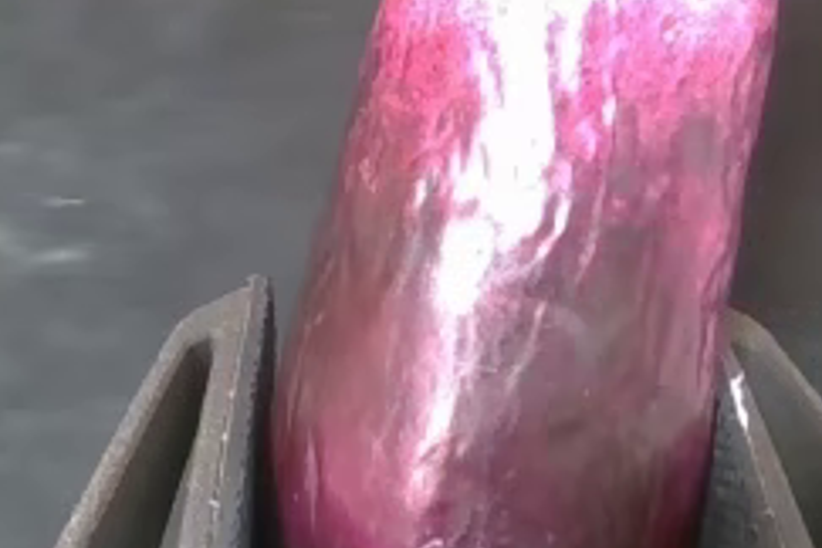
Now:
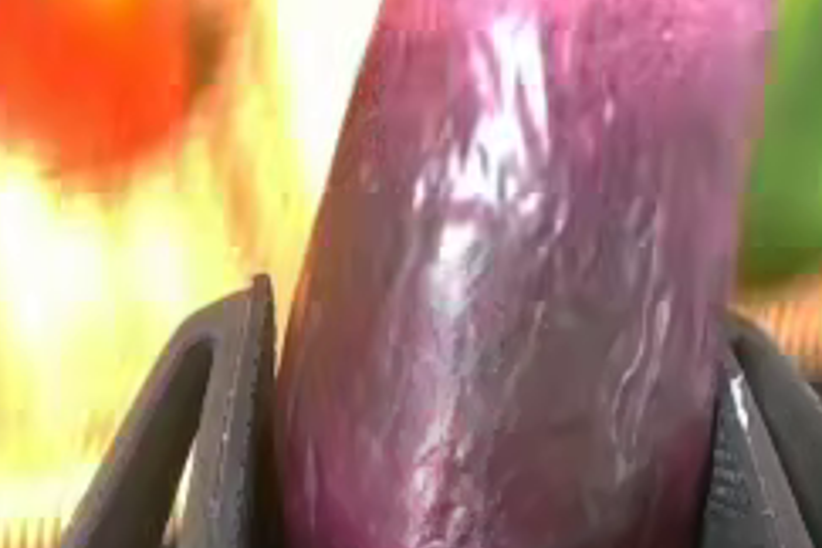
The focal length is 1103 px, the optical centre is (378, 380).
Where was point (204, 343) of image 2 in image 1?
on the gripper
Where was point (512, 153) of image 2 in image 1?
moved
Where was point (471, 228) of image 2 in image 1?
moved
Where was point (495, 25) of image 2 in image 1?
moved
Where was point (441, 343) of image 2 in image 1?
moved
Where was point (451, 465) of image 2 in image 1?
moved
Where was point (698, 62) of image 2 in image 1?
moved
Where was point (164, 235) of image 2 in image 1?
out of view
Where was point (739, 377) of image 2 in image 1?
on the gripper
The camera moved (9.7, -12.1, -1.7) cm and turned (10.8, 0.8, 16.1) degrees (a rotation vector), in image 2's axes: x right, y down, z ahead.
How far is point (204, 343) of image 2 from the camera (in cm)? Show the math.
In image 1: it moves with the camera, so can't triangulate
Depth ~ 11.8 cm
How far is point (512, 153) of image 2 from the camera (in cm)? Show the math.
In image 1: it moved, so can't triangulate
Depth ~ 9.8 cm
